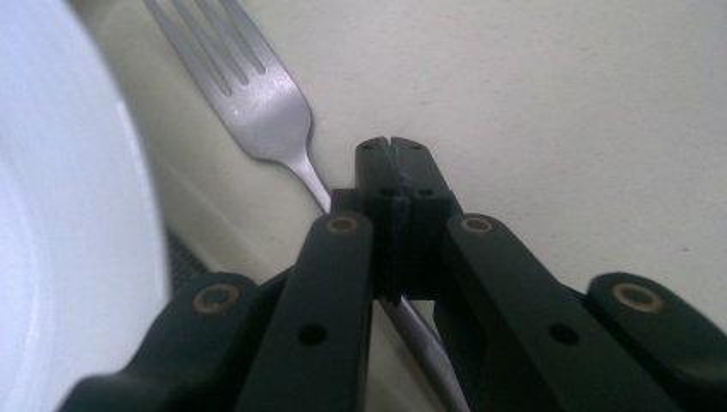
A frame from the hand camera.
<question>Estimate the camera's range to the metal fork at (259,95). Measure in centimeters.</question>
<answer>10.6 centimeters</answer>
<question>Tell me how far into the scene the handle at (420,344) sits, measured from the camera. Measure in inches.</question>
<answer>4.0 inches</answer>
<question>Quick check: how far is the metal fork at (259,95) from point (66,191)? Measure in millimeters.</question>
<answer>52 millimeters</answer>
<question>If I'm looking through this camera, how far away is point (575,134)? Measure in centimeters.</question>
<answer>11.1 centimeters</answer>
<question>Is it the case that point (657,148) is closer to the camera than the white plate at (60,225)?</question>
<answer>no</answer>
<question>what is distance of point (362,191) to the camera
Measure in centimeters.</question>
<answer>8.3 centimeters</answer>
